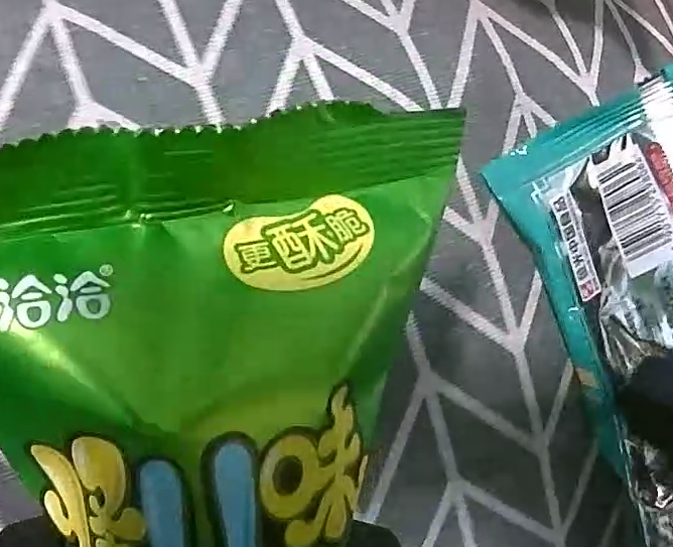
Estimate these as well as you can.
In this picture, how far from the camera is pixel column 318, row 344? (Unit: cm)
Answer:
7.3
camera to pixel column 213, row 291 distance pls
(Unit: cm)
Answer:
6.9
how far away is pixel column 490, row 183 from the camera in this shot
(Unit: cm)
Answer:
13.8
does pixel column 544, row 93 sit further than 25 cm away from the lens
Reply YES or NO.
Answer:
NO
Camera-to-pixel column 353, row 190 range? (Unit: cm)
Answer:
7.6
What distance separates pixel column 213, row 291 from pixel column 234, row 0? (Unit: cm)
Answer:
8.2
